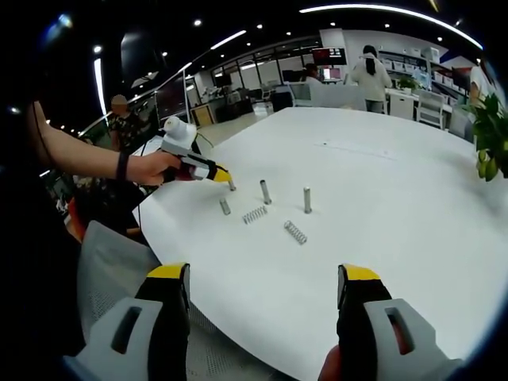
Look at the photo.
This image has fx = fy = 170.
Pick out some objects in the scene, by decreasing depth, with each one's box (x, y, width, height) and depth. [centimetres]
white office chair: [261, 81, 18, 21]; 479.6 cm
computer monitor: [215, 74, 17, 13]; 459.0 cm
computer monitor: [283, 70, 19, 13]; 432.0 cm
white office chair: [311, 84, 56, 27]; 104.6 cm
metal cylindrical pin: [220, 198, 11, 17]; 38.0 cm
metal spring: [242, 206, 25, 19]; 34.6 cm
metal spring: [284, 221, 23, 23]; 30.0 cm

